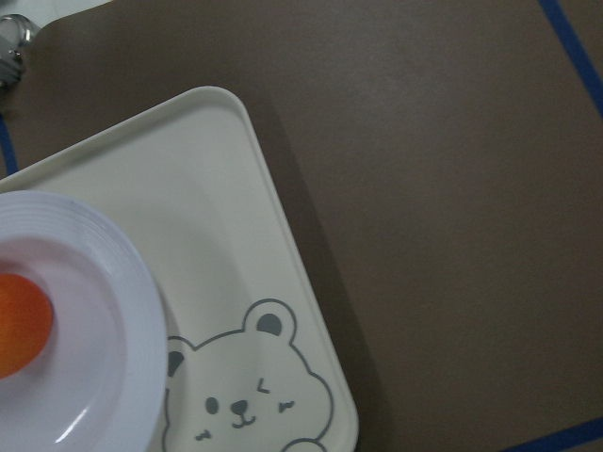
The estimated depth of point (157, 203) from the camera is 29.7cm.
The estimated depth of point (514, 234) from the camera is 26.0cm.
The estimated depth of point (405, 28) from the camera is 29.5cm.
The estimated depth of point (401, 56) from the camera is 29.2cm.
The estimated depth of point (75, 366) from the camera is 28.0cm.
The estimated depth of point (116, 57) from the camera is 32.7cm.
